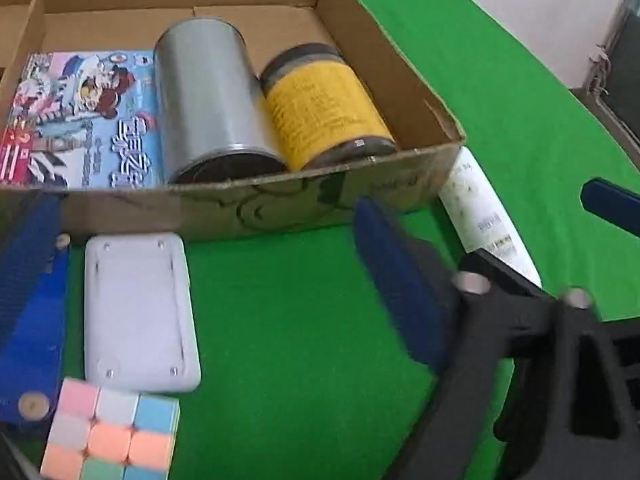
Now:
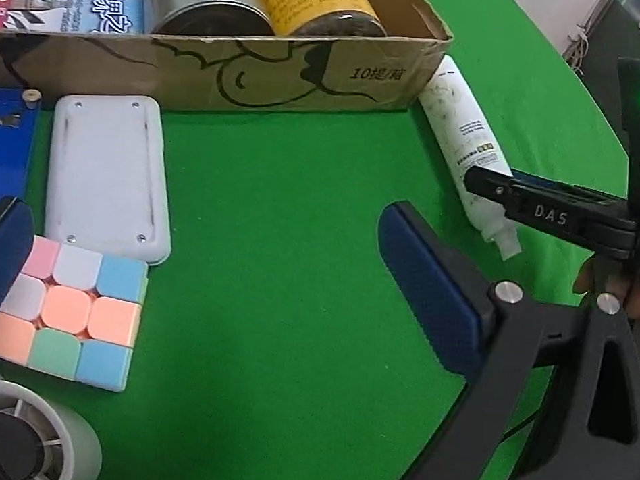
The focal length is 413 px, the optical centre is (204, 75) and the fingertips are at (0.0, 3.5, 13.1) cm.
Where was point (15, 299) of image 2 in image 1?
[64, 435]
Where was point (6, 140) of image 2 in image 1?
[42, 287]
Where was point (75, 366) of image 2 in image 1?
out of view
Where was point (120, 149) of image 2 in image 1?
[148, 288]
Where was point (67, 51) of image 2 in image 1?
[92, 204]
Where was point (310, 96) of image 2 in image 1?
[328, 215]
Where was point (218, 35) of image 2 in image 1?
[234, 178]
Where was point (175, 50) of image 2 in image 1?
[194, 197]
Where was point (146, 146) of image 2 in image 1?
[173, 285]
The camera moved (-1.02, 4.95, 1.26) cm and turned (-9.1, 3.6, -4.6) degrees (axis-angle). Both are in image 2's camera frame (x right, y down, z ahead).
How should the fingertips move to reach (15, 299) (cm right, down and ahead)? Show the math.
In image 1: (64, 435)
Lens distortion: too large to triangulate
Estimated depth ≈ 13.7 cm
Right of the camera ≈ -7.7 cm
Down from the camera ≈ 9.1 cm
Offset = (right, down, depth) − fingertips = (-7.7, 9.1, 13.7) − (0.0, 3.5, 13.1) = (-7.7, 5.6, 0.6) cm
Would closing now pinch that exact spot? no
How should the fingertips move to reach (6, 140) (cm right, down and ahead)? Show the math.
In image 1: (42, 287)
Lens distortion: too large to triangulate
Estimated depth ≈ 21.6 cm
Right of the camera ≈ -11.4 cm
Down from the camera ≈ 3.8 cm
Offset = (right, down, depth) − fingertips = (-11.4, 3.8, 21.6) − (0.0, 3.5, 13.1) = (-11.4, 0.3, 8.5) cm
Would closing now pinch that exact spot? no
